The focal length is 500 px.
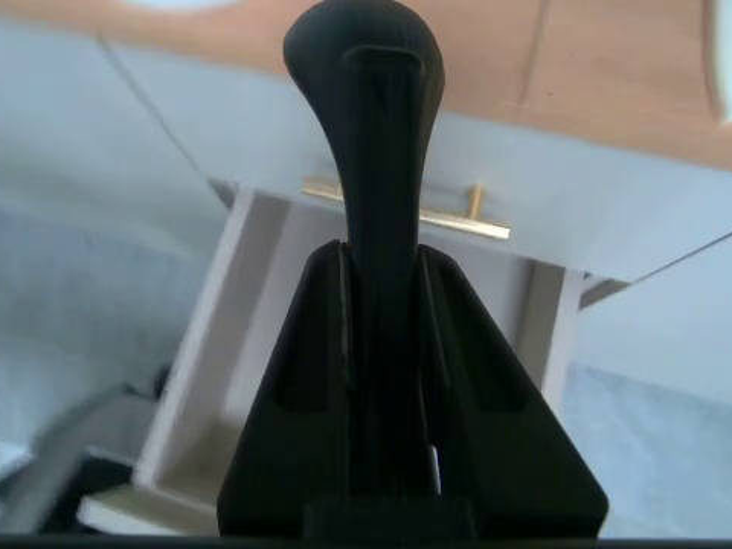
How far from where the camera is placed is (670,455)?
96.5 centimetres

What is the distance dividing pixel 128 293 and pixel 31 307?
22.7 centimetres

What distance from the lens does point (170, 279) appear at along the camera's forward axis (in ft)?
3.498

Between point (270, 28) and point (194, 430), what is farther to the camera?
point (194, 430)

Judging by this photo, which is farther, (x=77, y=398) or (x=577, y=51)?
(x=77, y=398)

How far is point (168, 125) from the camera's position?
354 millimetres

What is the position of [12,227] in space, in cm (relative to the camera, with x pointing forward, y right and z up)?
(109.5, -81.0, 10.6)

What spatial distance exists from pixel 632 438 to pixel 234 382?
2.582 ft

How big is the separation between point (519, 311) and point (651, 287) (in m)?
0.179

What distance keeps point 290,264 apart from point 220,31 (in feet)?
1.267

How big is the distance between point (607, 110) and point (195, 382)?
16.97 inches

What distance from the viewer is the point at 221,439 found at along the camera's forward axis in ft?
1.930

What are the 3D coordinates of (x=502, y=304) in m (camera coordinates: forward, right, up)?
(0.631, 0.170, -0.038)

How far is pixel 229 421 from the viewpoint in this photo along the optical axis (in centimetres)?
59.7

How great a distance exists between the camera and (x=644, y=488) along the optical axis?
3.154 feet

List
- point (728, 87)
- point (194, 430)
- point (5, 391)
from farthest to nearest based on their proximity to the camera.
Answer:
point (5, 391), point (194, 430), point (728, 87)

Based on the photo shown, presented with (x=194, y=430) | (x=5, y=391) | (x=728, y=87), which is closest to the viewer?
(x=728, y=87)

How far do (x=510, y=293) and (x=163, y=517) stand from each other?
453 millimetres

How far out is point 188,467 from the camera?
20.95 inches

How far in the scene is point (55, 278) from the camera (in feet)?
3.532

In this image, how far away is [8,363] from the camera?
104.4cm

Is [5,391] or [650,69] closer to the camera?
[650,69]

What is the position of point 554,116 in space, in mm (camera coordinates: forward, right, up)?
(261, 97, 82)
